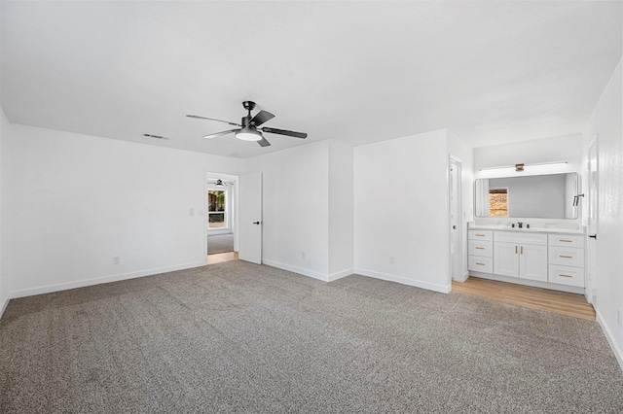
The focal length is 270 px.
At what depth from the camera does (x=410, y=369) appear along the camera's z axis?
2123mm

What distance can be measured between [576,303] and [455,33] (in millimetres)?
3912

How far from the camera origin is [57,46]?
76.9 inches

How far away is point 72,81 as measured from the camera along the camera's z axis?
251 centimetres

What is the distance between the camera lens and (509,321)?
119 inches

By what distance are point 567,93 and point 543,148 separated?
2.26m

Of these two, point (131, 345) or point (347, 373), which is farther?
point (131, 345)

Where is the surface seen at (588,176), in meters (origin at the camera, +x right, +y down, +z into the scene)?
(3.82, -0.42, 3.77)

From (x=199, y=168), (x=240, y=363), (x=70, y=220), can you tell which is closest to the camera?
(x=240, y=363)

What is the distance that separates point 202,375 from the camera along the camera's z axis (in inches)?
81.0

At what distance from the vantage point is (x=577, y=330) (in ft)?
9.11

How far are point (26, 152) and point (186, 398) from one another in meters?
4.36

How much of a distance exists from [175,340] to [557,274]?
5189 mm

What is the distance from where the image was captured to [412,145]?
434 centimetres

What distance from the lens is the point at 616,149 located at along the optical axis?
232cm

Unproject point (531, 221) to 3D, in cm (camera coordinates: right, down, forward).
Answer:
(390, 25, 483)

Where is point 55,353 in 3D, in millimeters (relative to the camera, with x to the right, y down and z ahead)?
(-2209, 1266, 2359)

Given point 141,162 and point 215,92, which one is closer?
point 215,92

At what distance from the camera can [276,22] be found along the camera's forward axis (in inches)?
68.1

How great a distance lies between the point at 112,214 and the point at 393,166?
4819mm

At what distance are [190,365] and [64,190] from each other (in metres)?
3.77

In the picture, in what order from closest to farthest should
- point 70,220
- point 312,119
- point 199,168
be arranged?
point 312,119
point 70,220
point 199,168

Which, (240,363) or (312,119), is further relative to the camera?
(312,119)
